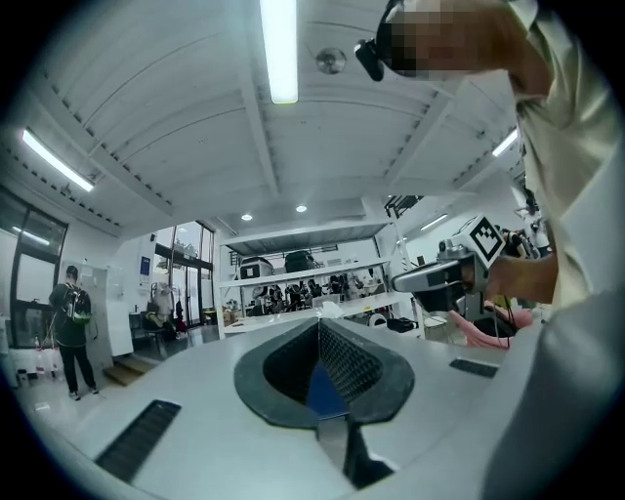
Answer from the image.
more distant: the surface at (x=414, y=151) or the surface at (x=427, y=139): the surface at (x=414, y=151)
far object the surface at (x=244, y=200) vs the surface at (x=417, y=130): the surface at (x=244, y=200)
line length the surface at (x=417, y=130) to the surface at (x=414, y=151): 1.0 ft
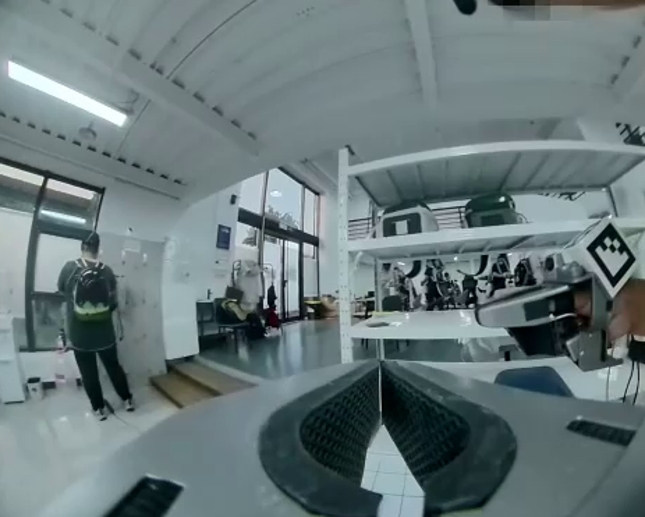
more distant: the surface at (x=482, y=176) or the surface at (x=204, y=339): the surface at (x=204, y=339)
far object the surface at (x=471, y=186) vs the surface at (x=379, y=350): the surface at (x=379, y=350)
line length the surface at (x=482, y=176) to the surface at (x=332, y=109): 5.1 ft
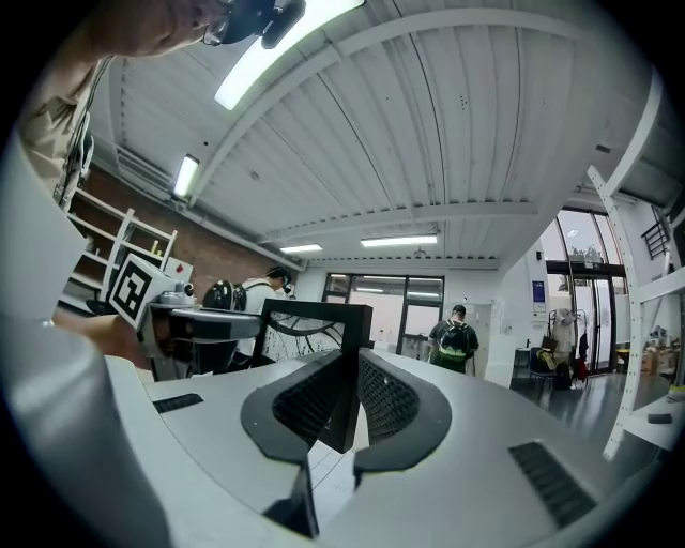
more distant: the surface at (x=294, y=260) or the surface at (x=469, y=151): the surface at (x=294, y=260)
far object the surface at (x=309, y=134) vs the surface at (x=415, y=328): the surface at (x=415, y=328)
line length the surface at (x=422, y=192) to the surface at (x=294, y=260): 14.8 ft
